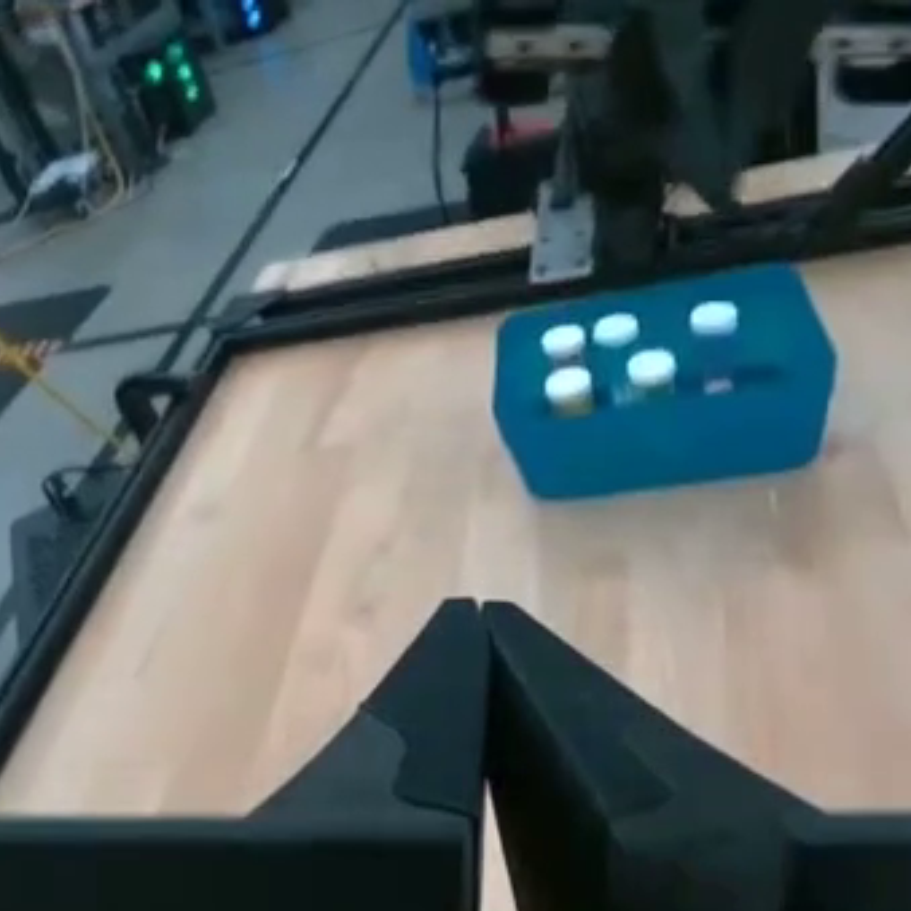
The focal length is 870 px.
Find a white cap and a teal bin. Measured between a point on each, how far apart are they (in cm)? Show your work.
White cap: pixel (716, 313), depth ≈ 51.5 cm
Teal bin: pixel (716, 428), depth ≈ 47.3 cm
Difference across the image ≈ 7.3 cm
Depth difference = 51.5 - 47.3 = 4.2 cm
Distance = √(difference across the image² + depth difference²) = √(7.3² + 4.2²) = 8.4 cm
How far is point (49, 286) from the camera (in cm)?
364.5
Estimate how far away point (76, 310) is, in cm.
334.5
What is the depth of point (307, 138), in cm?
412.8
